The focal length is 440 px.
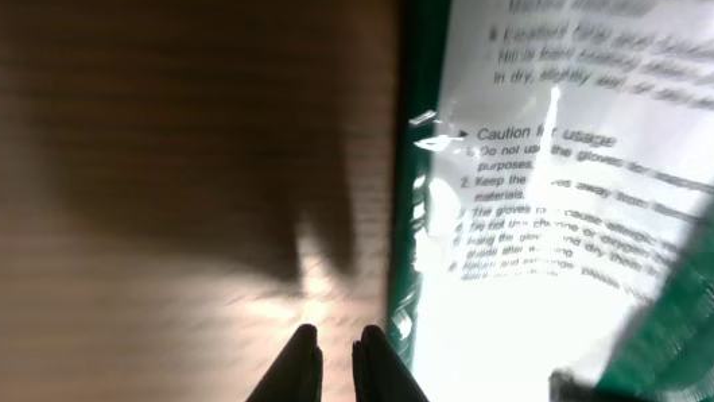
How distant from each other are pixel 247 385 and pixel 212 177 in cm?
5.9

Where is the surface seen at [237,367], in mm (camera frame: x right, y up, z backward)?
(-30, -41, -107)

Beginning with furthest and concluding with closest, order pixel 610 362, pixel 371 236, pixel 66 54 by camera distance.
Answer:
pixel 610 362 → pixel 371 236 → pixel 66 54

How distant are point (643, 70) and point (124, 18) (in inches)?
3.86

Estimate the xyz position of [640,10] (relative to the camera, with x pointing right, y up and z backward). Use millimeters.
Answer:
(55, 37, -87)

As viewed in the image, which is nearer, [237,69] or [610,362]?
[237,69]

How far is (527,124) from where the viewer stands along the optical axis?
8.9 centimetres

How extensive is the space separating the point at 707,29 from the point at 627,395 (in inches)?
3.51

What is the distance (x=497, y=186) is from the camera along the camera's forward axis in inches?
3.72

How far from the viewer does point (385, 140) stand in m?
0.09

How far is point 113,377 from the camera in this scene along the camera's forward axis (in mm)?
100

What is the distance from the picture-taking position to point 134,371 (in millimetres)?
100

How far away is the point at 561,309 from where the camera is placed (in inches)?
4.63

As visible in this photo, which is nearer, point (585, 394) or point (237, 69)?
point (237, 69)

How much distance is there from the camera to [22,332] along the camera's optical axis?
88 mm

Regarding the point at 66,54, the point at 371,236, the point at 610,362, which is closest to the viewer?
the point at 66,54

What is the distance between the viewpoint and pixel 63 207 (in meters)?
0.08

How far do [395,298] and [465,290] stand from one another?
0.02m

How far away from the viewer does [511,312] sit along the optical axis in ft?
0.37

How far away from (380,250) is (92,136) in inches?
2.45

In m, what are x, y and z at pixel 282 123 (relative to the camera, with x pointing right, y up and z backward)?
(-0.014, 0.014, -0.081)

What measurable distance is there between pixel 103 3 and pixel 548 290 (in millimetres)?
113

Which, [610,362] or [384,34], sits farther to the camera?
[610,362]
